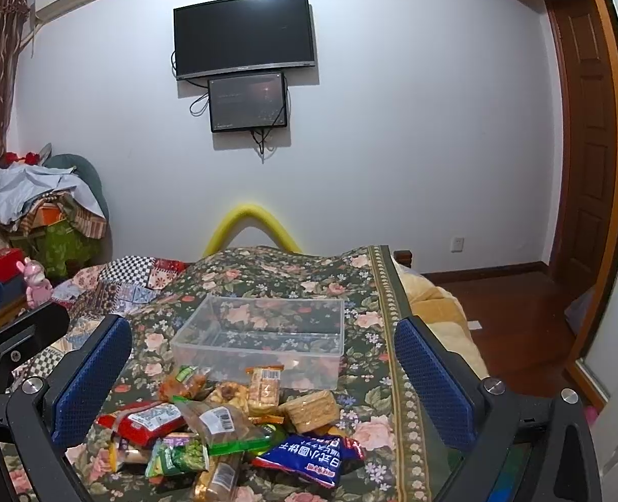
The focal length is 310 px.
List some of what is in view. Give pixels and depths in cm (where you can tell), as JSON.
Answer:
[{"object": "wooden door", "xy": [588, 140]}, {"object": "pale wall", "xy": [372, 150], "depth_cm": 160.6}, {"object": "smaller screen", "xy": [248, 103], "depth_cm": 141.2}, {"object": "dark television", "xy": [244, 34], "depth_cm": 128.9}]

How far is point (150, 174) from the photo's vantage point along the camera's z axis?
1584 mm

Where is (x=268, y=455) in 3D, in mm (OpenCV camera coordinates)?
(-35, 221, 286)

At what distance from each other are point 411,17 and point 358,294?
1.595 metres

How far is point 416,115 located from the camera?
1545 millimetres

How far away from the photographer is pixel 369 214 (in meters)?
1.736

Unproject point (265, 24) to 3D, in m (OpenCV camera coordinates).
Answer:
(-0.176, -1.138, 1.277)

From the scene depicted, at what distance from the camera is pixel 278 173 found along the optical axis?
1.628 meters

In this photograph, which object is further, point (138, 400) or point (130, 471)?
point (138, 400)

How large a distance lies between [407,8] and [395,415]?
1.872m

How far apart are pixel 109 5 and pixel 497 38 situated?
2.427 meters

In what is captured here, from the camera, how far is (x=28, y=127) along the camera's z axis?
1388 mm

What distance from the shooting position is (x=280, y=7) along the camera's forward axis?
1246mm

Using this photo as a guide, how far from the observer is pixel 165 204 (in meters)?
1.651

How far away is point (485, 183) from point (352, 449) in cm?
186.2

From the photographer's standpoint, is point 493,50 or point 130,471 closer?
point 130,471

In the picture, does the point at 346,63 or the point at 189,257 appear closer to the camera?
the point at 346,63

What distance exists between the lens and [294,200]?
168.6 cm
